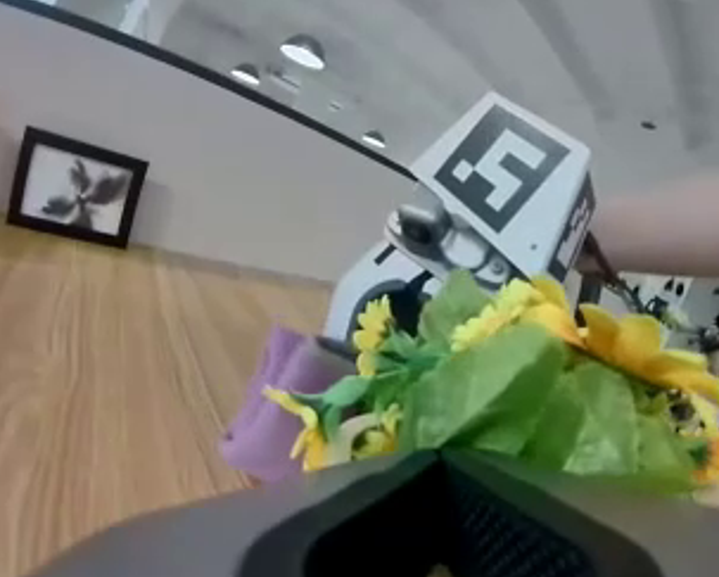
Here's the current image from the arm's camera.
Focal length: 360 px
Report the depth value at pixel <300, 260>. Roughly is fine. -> approximately 0.6 m
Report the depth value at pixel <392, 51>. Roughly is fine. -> approximately 4.9 m
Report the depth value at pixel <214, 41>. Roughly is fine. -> approximately 5.1 m
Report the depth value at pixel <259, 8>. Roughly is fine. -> approximately 4.5 m
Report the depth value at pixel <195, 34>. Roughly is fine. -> approximately 4.9 m
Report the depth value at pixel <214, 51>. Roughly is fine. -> approximately 5.1 m
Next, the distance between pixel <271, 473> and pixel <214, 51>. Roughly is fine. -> approximately 6.8 m
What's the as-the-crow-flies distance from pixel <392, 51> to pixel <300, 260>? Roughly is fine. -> approximately 5.7 m
